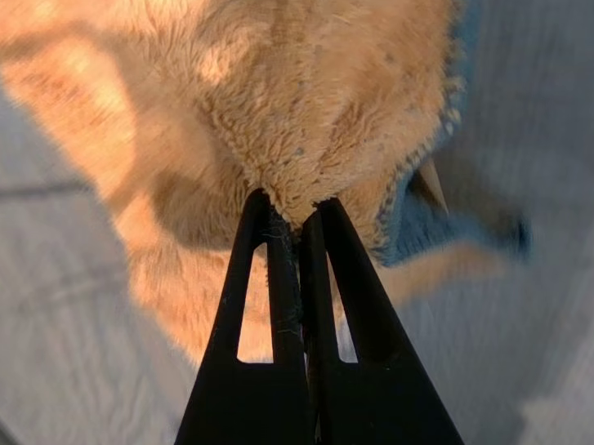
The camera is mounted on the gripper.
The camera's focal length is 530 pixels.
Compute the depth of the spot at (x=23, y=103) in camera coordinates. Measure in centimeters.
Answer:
17.2 cm
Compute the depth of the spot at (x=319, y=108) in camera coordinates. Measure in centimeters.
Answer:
14.5 cm
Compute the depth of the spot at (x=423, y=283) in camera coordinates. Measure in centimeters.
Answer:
23.4 cm
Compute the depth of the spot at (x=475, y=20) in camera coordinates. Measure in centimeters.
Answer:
16.6 cm
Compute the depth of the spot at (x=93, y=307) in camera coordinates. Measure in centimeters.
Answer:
25.6 cm
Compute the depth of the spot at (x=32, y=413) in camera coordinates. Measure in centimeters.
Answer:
32.7 cm
